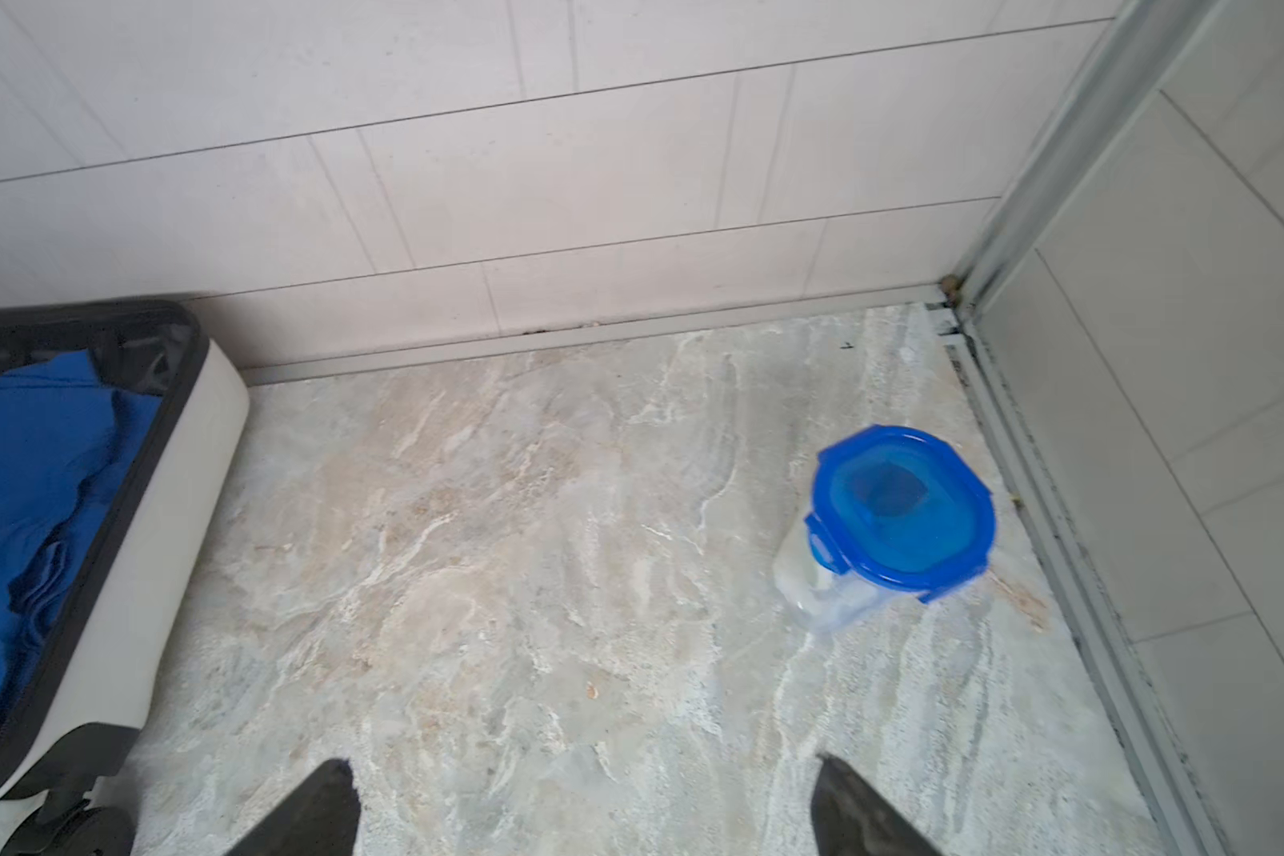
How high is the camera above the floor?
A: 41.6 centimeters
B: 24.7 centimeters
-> A: 41.6 centimeters
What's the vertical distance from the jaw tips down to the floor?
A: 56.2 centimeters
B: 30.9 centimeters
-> B: 30.9 centimeters
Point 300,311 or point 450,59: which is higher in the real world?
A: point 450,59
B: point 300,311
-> A: point 450,59
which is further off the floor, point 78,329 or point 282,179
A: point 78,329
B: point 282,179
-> B: point 282,179
